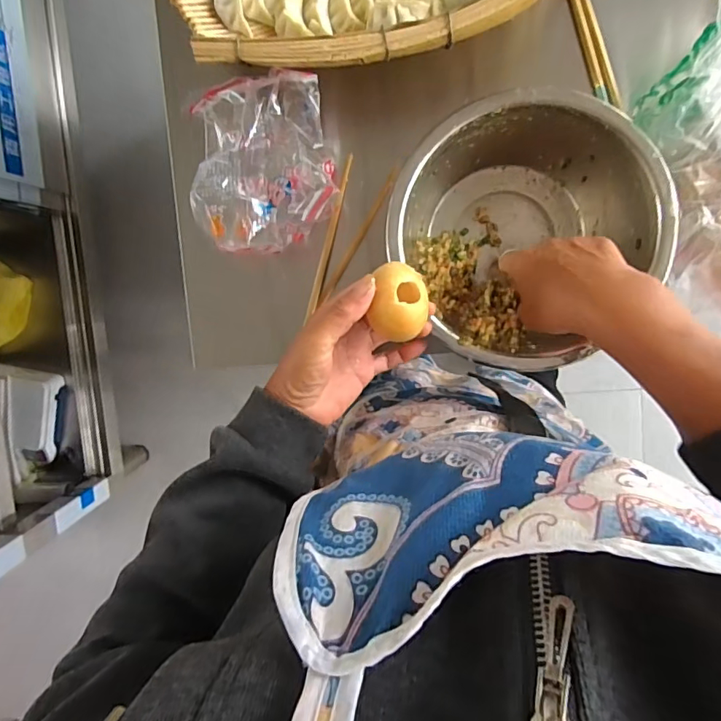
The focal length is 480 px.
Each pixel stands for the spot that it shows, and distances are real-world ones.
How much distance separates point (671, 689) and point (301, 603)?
0.382 feet

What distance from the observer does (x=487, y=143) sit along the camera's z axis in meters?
0.452

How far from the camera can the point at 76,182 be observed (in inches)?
44.39

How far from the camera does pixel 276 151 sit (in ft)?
1.546

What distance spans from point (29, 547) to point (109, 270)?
2.161 ft

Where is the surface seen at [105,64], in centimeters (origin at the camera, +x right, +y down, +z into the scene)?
(-64.1, -74.3, 114.0)

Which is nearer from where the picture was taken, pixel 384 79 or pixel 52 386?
pixel 384 79

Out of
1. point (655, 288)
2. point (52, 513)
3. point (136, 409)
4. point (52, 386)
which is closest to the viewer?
point (655, 288)

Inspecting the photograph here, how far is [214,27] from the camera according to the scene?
0.434 meters

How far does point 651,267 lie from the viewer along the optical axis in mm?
410

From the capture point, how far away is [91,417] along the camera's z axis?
1241 mm

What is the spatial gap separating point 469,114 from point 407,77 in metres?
0.216

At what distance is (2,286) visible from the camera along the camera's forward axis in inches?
42.42

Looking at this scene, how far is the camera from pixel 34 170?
1.003 meters

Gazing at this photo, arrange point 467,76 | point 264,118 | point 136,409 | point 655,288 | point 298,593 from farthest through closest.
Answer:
point 136,409 → point 467,76 → point 264,118 → point 655,288 → point 298,593

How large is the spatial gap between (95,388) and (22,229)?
421 millimetres

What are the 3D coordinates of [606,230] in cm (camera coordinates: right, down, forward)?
(23.8, -12.8, 46.7)

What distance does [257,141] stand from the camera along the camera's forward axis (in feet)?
1.491

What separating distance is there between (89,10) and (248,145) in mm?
1061

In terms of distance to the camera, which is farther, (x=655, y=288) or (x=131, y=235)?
(x=131, y=235)

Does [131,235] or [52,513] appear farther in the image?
[131,235]

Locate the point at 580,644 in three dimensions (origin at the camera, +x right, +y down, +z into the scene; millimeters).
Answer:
(65, 84, 152)

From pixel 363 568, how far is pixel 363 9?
490 millimetres
